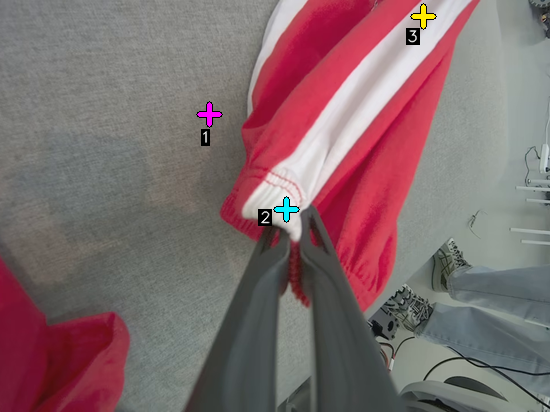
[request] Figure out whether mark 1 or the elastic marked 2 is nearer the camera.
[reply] The elastic marked 2 is the nearer one.
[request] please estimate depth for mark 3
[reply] I'd say 14.2 centimetres.
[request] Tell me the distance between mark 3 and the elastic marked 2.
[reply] Roughly 13.5 centimetres.
